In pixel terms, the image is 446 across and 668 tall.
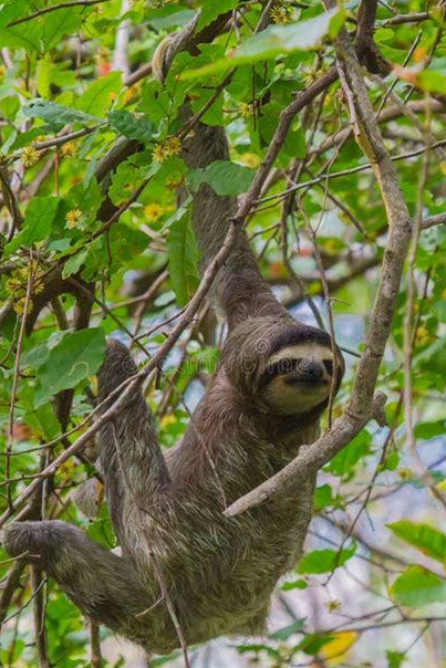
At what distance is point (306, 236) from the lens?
21.8 metres

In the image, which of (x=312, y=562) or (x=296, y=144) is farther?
(x=312, y=562)

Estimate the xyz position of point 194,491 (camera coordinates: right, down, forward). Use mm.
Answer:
(-218, 1197, 15496)

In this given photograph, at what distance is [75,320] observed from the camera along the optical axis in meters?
13.6

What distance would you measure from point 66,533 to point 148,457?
1.83 meters

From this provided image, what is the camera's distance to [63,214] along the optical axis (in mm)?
11374

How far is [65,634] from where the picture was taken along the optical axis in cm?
1669

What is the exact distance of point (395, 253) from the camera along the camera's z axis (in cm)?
798

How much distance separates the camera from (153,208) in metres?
16.7

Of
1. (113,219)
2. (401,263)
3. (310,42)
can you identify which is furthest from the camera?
(113,219)

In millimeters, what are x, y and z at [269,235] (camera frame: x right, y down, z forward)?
(470, -1002, 20684)

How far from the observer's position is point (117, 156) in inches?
495

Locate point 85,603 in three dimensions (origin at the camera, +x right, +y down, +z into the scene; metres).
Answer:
(-0.91, 1.79, 13.57)

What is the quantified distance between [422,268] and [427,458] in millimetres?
3346

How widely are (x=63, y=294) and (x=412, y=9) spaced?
7.23 m

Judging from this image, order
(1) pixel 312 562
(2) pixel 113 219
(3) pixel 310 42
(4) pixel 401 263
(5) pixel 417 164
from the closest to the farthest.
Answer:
1. (3) pixel 310 42
2. (4) pixel 401 263
3. (2) pixel 113 219
4. (1) pixel 312 562
5. (5) pixel 417 164

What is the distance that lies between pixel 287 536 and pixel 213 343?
6282 millimetres

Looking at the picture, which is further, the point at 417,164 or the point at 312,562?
the point at 417,164

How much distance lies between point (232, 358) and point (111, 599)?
2244 millimetres

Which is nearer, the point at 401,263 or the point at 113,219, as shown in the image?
the point at 401,263

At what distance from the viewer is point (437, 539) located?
20.7ft

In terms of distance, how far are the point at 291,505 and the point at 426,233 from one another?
2594 millimetres

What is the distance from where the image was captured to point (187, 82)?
10.8 meters
